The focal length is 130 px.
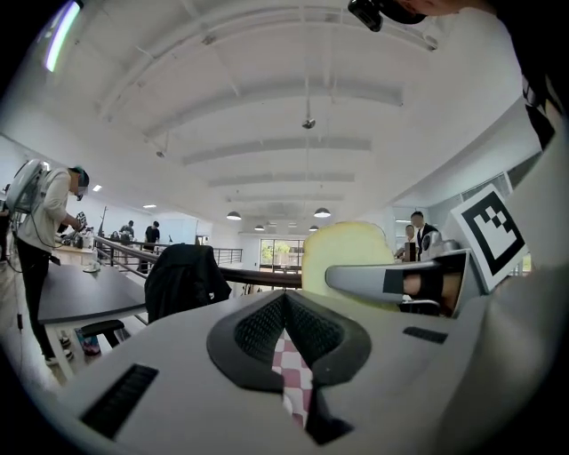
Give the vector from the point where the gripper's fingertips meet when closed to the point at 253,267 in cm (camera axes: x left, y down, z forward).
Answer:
(117.7, 151.1, 480.8)

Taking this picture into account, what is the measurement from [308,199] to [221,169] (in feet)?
8.249

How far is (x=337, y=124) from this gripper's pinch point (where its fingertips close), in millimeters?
2594

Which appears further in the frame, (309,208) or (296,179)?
(309,208)

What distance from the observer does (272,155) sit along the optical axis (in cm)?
263.2

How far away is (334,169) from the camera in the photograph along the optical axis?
2883 millimetres

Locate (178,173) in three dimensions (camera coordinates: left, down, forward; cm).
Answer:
(274.2, -137.8, 279.9)

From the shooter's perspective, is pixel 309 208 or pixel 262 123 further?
pixel 309 208

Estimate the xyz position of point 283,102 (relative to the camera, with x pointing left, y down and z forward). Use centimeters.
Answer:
(2.0, -180.6, 153.1)

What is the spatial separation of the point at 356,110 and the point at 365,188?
2.164m

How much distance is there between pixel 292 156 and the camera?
2658mm

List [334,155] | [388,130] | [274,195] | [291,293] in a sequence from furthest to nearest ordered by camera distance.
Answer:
[274,195] > [334,155] > [388,130] > [291,293]

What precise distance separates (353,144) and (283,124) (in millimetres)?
1360

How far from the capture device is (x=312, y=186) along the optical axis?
135.52 inches

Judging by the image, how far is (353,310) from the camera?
6.7 cm

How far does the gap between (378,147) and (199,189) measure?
4605mm

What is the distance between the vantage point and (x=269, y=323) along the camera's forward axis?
8.1cm

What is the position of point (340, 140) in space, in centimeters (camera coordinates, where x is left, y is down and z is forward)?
(-104.6, -160.2, 213.4)

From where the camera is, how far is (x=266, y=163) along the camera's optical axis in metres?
2.926

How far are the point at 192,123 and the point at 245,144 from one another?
1.080 m

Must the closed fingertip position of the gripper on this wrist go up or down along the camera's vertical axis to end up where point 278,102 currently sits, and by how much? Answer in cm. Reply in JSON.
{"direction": "up", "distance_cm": 186.2}

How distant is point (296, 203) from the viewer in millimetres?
4222

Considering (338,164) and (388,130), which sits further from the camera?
(338,164)

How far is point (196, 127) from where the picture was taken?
6.004ft

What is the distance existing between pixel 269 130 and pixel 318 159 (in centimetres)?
118.5

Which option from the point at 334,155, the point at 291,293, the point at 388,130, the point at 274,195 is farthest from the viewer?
the point at 274,195

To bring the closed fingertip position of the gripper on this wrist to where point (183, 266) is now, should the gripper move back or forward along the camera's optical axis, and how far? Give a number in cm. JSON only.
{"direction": "forward", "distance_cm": 35.3}
